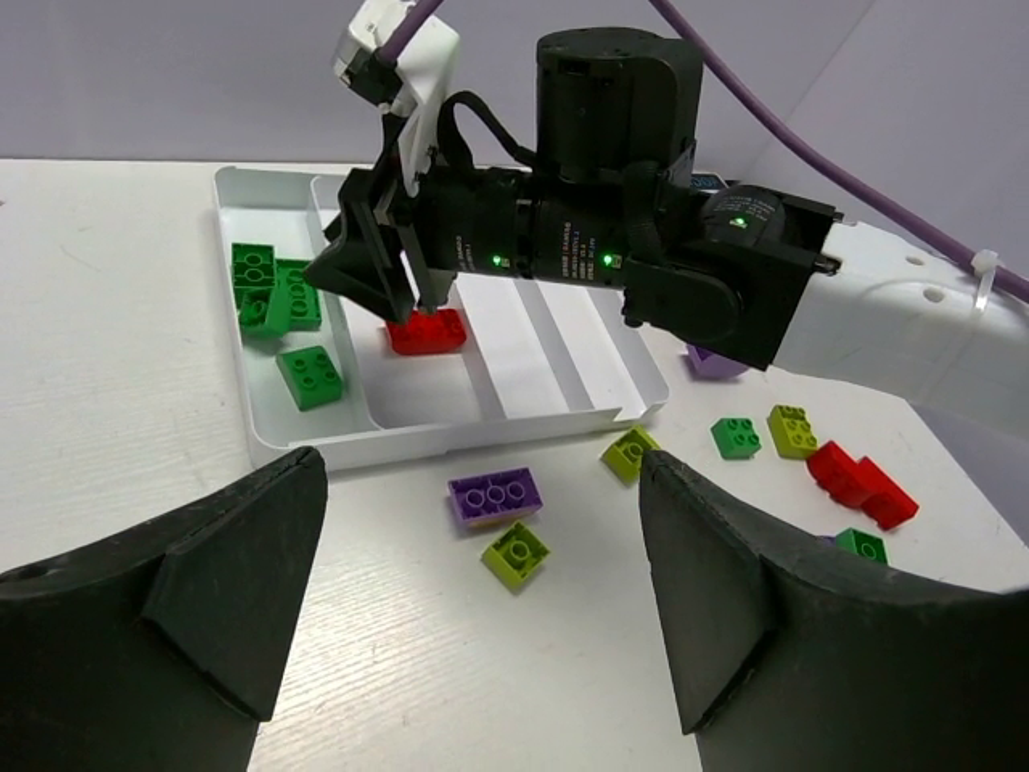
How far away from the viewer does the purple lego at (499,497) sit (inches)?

17.7

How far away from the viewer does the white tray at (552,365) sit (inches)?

21.9

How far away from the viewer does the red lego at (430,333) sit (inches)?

19.9

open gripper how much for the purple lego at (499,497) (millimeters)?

36

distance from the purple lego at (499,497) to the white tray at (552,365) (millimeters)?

153

